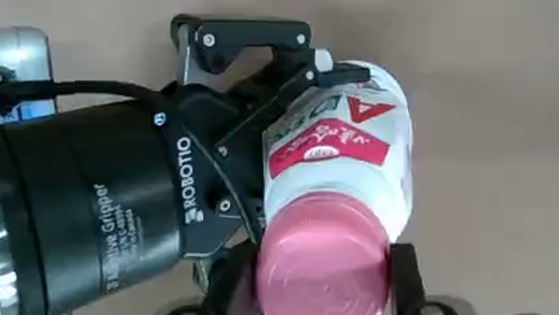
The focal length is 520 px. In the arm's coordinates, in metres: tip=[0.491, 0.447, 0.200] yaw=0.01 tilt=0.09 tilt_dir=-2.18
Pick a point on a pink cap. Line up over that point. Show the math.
Pink cap: at (322, 279)
Where the gripper would land: (326, 264)
Gap right in the picture ≈ 0.001 m
Gap up in the picture ≈ 0.004 m
Picture right, in the arm's axes = (cos(yaw), sin(yaw)) = (cos(0.01), sin(0.01)) = (1.000, 0.010)
Picture up, in the arm's axes = (-sin(yaw), cos(yaw)) = (-0.010, 1.000)
Move = gap right * picture right + gap up * picture up = 0.001 * (1.000, 0.010) + 0.004 * (-0.010, 1.000) = (0.001, 0.004) m
Goal = tip + move = (0.491, 0.447) + (0.001, 0.004) = (0.492, 0.451) m
Length of the move = sqrt(0.001^2 + 0.004^2) = 0.004 m
Lined up already (within 0.02 m)? 0.004 < 0.02, so yes
